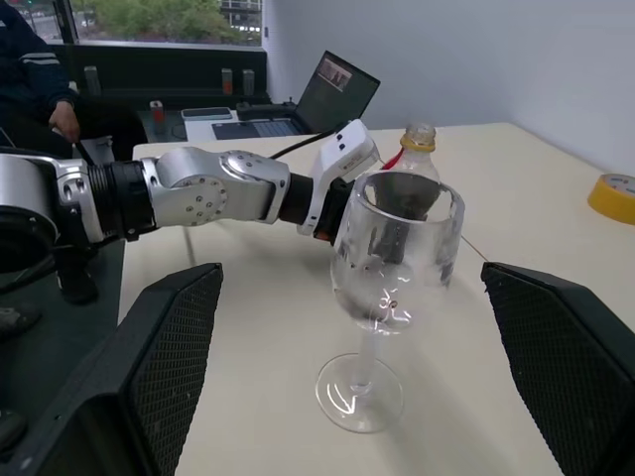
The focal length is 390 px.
What's the range from the camera to point (42, 327)?
A) 1.068 m
B) 2.112 m
C) 0.540 m
Answer:
A
Seen from the camera, which is farther off, the person at (40, 80) or point (421, 244)?
A) point (421, 244)
B) the person at (40, 80)
Answer:
B
Any idea how far point (276, 253) is from point (282, 437)?
A) 0.202 m
B) 0.120 m
C) 0.071 m
D) 0.042 m
Answer:
A
